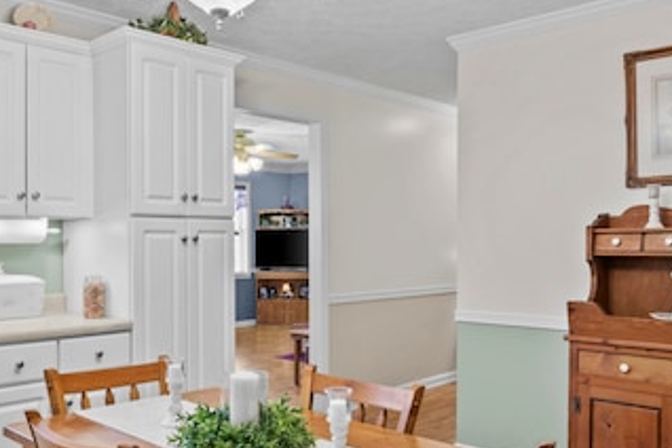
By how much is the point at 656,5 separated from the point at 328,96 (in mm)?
2243

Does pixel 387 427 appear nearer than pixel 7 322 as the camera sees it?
Yes

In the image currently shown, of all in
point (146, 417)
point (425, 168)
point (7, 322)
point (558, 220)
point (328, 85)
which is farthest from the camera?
point (425, 168)

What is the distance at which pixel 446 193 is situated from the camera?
6.45m

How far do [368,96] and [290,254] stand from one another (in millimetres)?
5323

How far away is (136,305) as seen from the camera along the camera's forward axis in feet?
10.5

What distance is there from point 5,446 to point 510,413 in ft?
8.71

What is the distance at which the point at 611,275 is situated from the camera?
11.8 ft

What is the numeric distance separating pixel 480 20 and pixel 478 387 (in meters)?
2.06

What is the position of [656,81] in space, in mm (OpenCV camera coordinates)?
(1514, -676, 3588)

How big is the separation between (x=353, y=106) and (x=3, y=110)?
2882 mm

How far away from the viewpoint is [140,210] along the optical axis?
3241 millimetres

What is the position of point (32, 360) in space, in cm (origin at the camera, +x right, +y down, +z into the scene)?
(-124, 56, 281)

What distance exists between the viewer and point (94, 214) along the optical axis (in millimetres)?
3380

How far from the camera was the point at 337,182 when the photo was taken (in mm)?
5295

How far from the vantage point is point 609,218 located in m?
3.59

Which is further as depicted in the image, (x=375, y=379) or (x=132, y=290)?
(x=375, y=379)

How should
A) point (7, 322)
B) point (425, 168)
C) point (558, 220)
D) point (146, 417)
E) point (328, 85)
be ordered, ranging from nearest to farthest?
point (146, 417) → point (7, 322) → point (558, 220) → point (328, 85) → point (425, 168)

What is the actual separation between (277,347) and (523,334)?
484 cm

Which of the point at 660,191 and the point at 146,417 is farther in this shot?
the point at 660,191

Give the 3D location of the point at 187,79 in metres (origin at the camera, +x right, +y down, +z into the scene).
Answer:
(-0.73, -0.71, 3.48)

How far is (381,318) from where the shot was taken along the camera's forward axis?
5.70m

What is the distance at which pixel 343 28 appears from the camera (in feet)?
13.2
